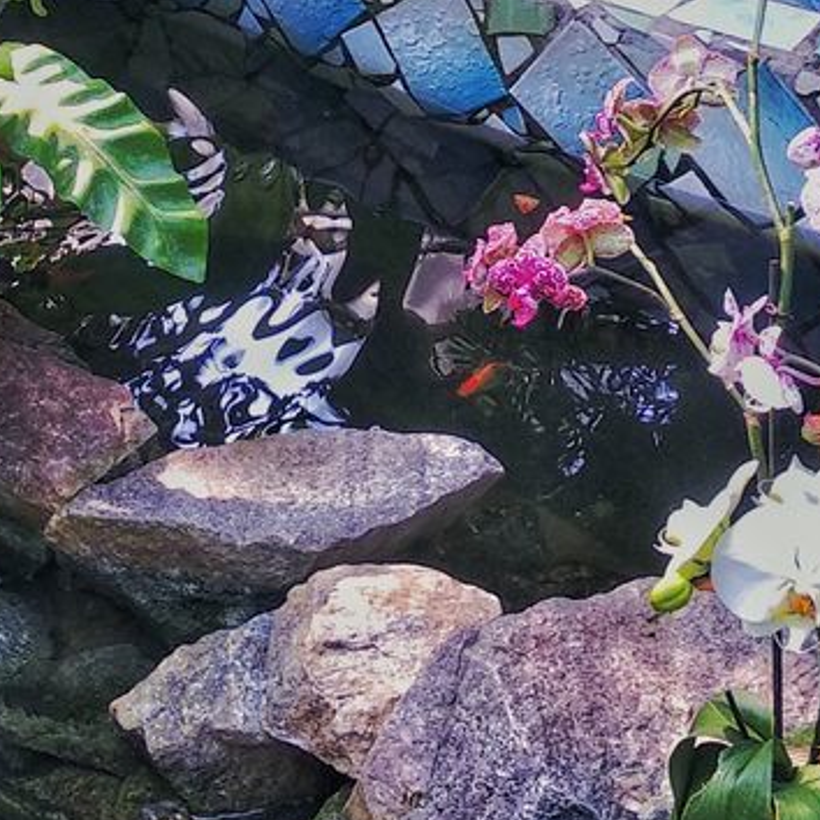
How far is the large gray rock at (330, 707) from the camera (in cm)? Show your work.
Edges: (174, 793), (436, 570)
Actual size: about 35.0 cm
Size in the image = sqrt((436 - 174)^2 + (793 - 570)^2) = 344 px
Focal length: about 2370 px
Distance = focal length * actual size / size in the image = 2370 * 35.0 / 344 = 241.1 cm
